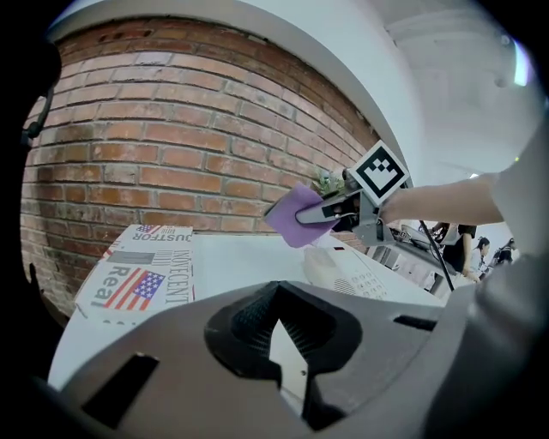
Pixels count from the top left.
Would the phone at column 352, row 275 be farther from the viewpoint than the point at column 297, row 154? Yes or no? No.
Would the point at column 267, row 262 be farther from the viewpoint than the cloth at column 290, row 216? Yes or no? Yes.
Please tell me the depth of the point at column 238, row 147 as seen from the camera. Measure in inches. Roughly 13.4 in.
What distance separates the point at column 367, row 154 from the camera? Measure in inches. Roughly 5.6 in.
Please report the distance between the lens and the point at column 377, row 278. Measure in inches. Roughly 9.4 in.
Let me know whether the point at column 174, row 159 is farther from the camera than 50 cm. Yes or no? No.
